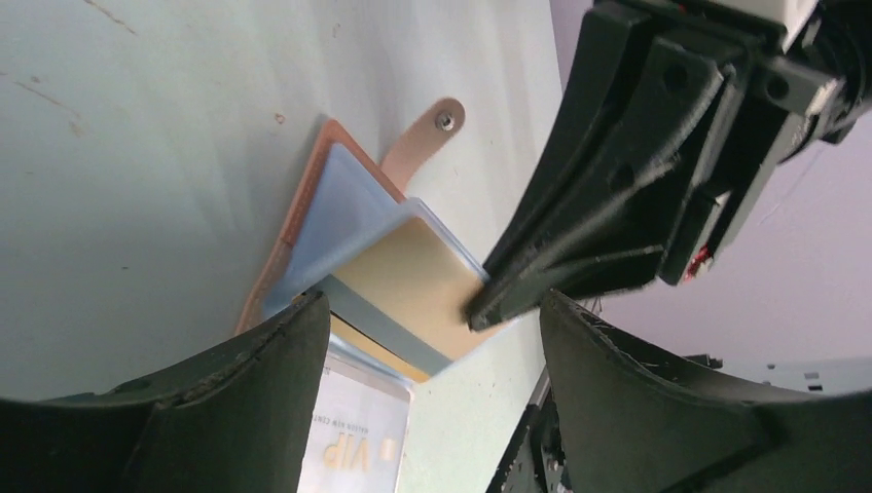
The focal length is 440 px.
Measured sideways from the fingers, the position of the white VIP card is 3.2 cm left.
